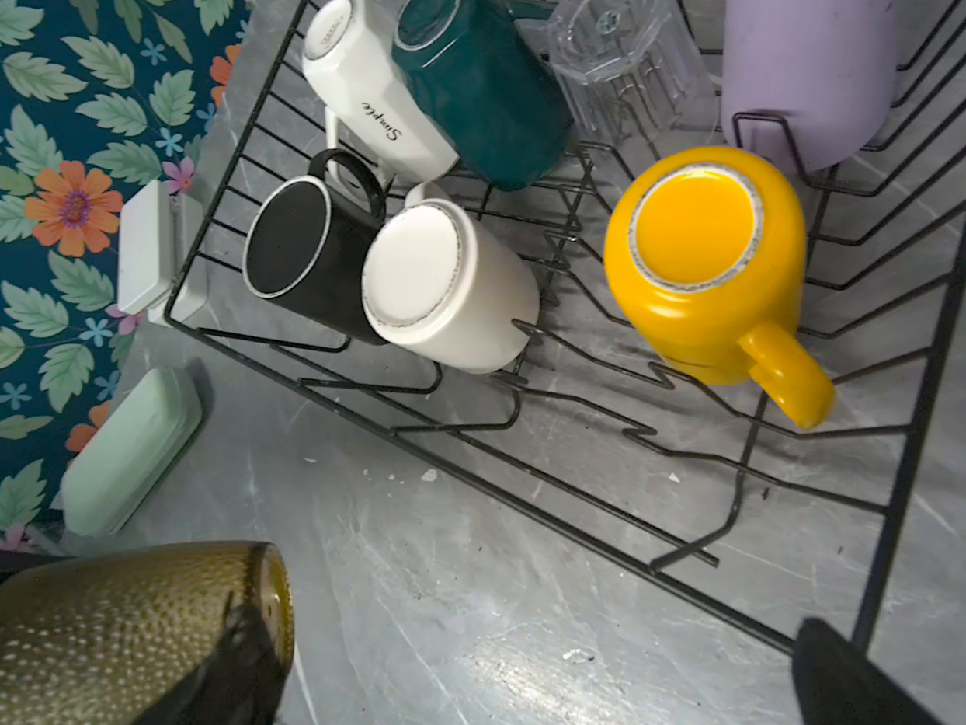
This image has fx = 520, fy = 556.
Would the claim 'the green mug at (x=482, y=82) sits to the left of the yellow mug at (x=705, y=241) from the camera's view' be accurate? Yes.
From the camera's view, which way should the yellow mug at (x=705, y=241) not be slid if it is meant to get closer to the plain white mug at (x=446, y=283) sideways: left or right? Right.
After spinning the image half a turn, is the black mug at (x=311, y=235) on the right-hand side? Yes.
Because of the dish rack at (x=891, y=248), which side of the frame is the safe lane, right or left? Left.
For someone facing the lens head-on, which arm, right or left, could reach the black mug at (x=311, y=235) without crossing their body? Right.
